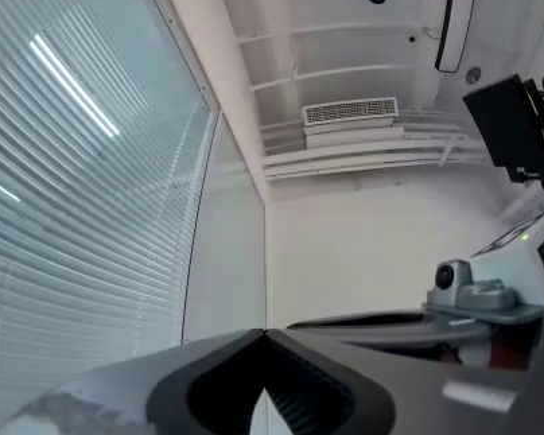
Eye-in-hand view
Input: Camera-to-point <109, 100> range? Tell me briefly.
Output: Roughly 14.9 inches from the viewpoint.
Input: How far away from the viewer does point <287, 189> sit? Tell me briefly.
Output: 95.2 inches.
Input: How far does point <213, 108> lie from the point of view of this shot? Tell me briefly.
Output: I'd estimate 41.9 inches.
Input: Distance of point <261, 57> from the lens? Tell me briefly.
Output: About 70.1 inches from the camera.
